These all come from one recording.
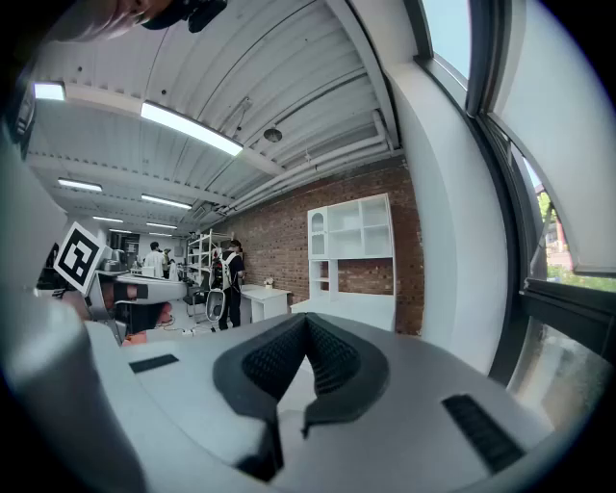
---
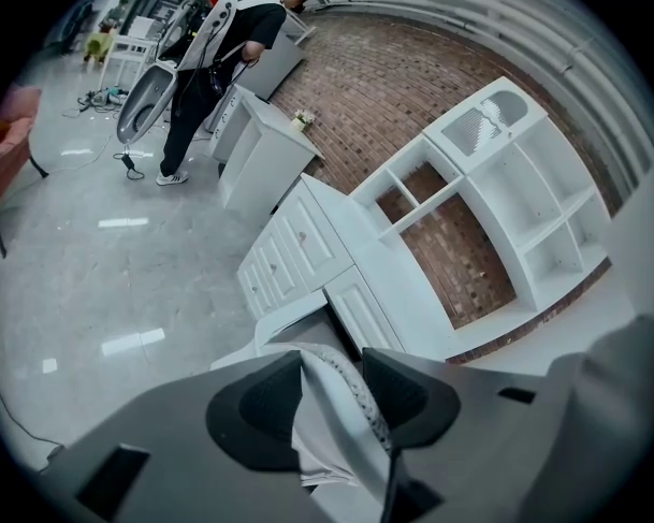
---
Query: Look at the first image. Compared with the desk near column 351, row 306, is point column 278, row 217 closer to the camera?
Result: Nope.
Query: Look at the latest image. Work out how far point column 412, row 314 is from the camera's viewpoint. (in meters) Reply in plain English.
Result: The camera is 0.57 m from point column 412, row 314.
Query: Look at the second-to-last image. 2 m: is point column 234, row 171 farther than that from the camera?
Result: Yep.
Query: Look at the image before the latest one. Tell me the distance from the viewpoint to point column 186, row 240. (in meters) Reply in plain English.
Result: Point column 186, row 240 sits about 4.59 m away.
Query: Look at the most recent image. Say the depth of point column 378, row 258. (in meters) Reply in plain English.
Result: 0.62 m, roughly.
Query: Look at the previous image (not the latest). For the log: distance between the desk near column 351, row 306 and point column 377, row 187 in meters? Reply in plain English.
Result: 1.44 m
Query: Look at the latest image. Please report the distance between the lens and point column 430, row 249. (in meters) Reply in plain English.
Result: 0.89 m from the camera.
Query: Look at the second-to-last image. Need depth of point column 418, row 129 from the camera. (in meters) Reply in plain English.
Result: Roughly 0.59 m.
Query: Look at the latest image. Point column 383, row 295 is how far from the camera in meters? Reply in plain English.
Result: It's roughly 0.47 m from the lens.
